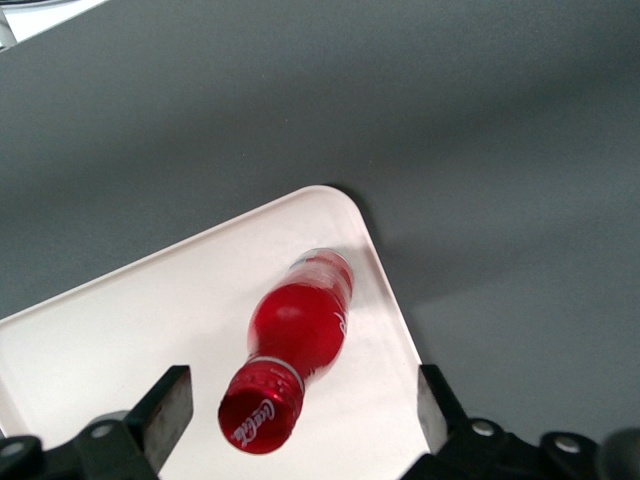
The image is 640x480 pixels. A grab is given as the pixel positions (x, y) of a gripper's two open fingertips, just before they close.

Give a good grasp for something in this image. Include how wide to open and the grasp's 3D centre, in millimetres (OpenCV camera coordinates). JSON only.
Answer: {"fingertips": [[222, 337], [338, 381]], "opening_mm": 50, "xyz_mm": [-18, 48, 156]}

